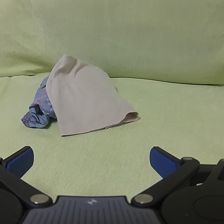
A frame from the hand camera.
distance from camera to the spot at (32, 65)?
The estimated depth of the spot at (32, 65) from the camera is 72.5 centimeters.
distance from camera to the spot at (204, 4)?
The estimated depth of the spot at (204, 4) from the camera is 40.3 centimeters.
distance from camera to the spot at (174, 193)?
The estimated depth of the spot at (174, 193) from the camera is 6.3 centimeters.
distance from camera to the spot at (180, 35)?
The estimated depth of the spot at (180, 35) from the camera is 48.3 centimeters.
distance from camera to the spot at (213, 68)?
The estimated depth of the spot at (213, 68) from the camera is 50.0 centimeters.
